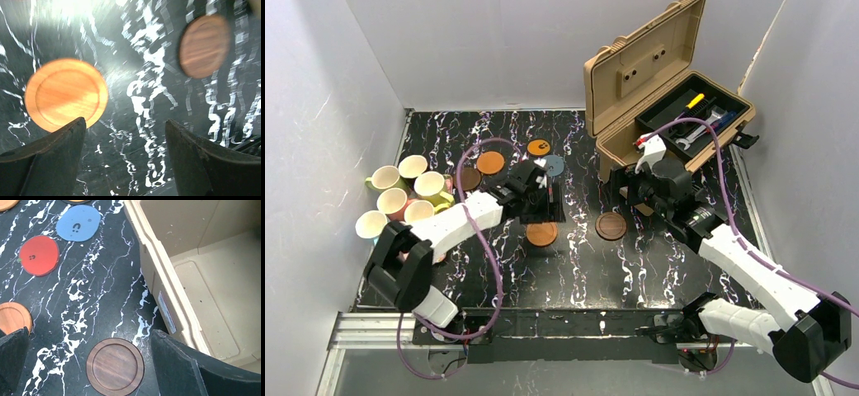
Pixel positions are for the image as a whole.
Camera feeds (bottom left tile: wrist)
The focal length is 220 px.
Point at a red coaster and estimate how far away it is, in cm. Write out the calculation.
Position in the image: (39, 255)
Edge pixels: (20, 262), (58, 249)
Size in pixels = √((58 − 20)² + (262 − 249)²) = 40 px
Physical size ≈ 7.8 cm
Distance = focal length × physical size / size in pixels = 220 × 7.8 / 40 = 42.9 cm
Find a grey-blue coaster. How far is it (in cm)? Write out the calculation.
Position in the image: (78, 223)
Edge pixels: (64, 239), (94, 208)
Size in pixels = √((94 − 64)² + (239 − 208)²) = 43 px
Physical size ≈ 8.8 cm
Distance = focal length × physical size / size in pixels = 220 × 8.8 / 43 = 45.0 cm
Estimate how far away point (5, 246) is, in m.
0.442
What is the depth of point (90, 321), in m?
0.370
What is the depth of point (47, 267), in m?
0.411
